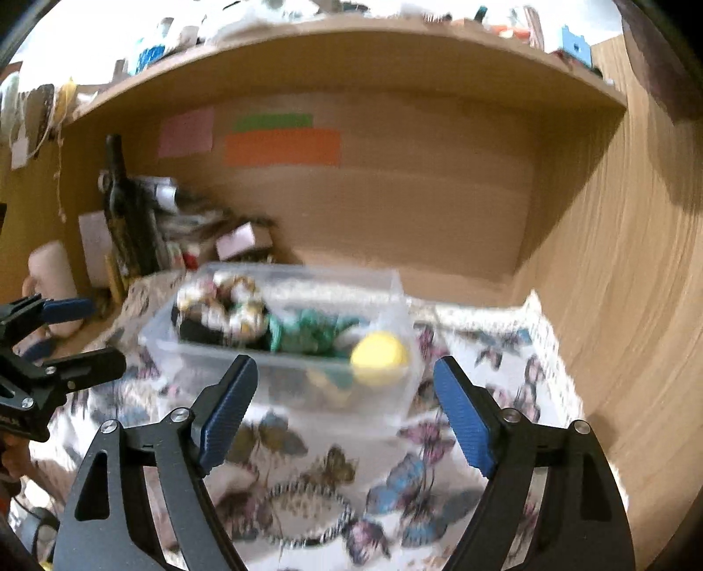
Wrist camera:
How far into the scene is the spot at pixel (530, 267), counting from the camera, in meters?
Around 0.346 m.
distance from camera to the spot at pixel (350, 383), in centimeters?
The spot at pixel (350, 383) sits about 20.6 cm away.
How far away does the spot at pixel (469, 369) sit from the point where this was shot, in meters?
About 0.271 m from the camera.
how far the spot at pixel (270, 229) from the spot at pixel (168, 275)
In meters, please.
About 0.195 m, straight-line.
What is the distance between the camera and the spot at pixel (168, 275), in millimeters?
Looks like 348 mm.
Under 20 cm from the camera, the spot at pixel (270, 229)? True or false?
false
